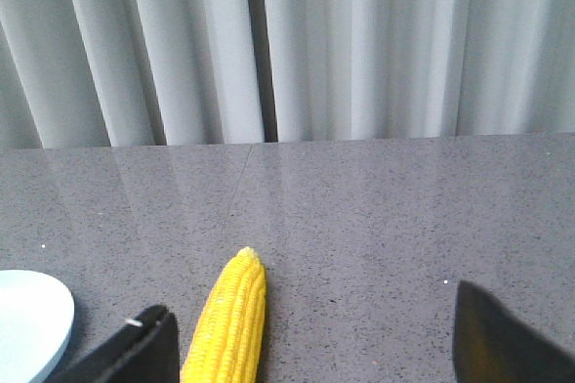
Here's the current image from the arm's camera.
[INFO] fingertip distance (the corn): 21.8 cm.
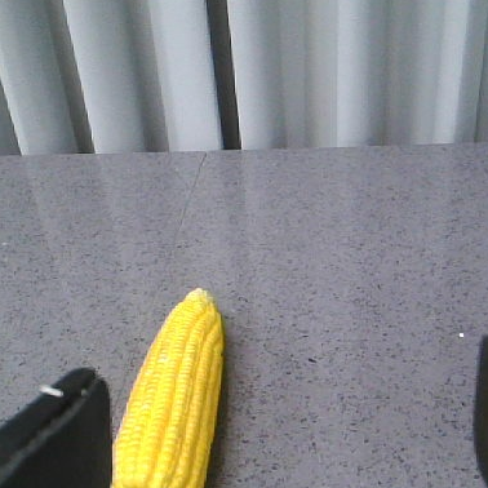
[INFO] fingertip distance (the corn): 22.4 cm.
